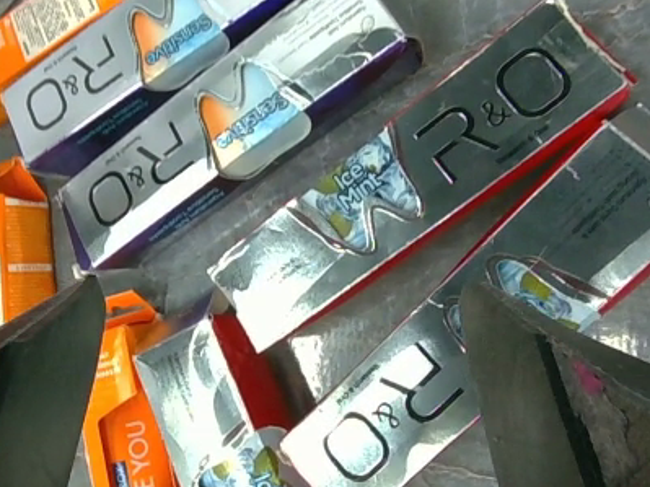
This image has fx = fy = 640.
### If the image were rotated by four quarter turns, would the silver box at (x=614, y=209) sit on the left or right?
Right.

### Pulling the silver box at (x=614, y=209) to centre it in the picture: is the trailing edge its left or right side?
Right.

